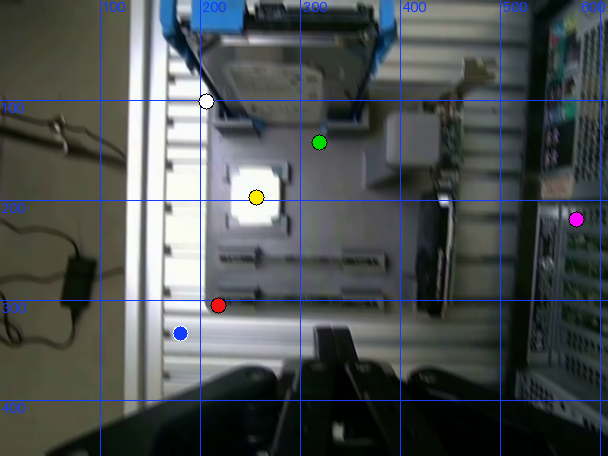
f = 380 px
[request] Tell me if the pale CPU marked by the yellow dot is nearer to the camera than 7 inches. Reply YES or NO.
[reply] NO.
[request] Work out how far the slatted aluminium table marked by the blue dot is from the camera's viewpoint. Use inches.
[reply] About 14.0 inches.
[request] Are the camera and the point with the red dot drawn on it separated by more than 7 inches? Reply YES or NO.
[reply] YES.
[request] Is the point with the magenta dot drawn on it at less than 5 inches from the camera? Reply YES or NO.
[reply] NO.
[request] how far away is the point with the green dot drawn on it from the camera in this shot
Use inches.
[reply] About 13.2 inches.
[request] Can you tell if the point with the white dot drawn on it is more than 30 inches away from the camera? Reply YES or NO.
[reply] NO.
